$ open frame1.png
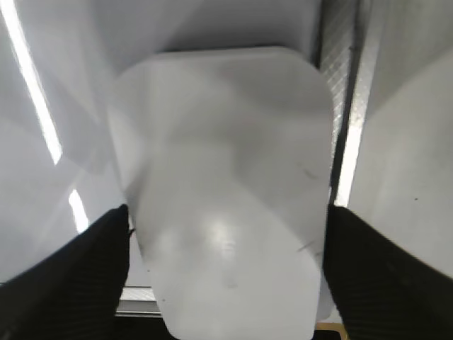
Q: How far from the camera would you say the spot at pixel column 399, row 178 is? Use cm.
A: 14.6 cm
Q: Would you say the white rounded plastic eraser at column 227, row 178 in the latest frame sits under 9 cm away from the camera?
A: nope
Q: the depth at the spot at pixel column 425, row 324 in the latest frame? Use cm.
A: 6.3 cm
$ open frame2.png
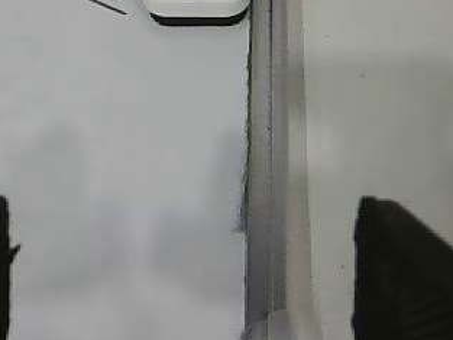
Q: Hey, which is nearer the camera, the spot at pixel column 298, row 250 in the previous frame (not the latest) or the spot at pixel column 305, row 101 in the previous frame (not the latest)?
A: the spot at pixel column 305, row 101 in the previous frame (not the latest)
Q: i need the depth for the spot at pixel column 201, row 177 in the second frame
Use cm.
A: 31.9 cm
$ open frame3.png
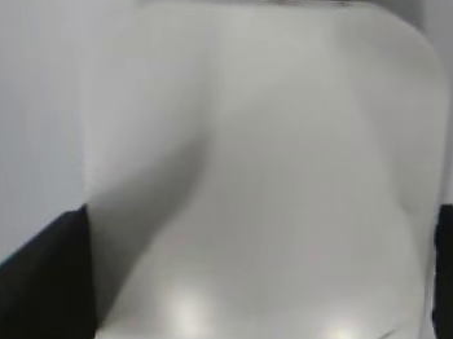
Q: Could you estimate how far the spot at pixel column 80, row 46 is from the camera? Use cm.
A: 14.1 cm
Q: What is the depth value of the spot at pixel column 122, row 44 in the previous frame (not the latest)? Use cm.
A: 35.6 cm
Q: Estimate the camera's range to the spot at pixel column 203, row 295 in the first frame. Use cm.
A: 13.6 cm
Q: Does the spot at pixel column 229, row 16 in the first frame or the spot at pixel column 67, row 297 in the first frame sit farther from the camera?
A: the spot at pixel column 229, row 16 in the first frame
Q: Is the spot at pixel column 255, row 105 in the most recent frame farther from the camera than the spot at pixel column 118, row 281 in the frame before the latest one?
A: nope
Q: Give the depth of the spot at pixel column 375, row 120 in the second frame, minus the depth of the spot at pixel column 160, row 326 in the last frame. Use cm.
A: 22.0 cm
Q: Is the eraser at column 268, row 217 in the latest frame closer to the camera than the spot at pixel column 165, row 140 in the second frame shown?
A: yep
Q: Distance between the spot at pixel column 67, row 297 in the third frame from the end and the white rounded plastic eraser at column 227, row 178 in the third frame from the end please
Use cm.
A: 5.3 cm
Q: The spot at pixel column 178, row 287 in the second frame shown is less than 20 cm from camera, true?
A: nope
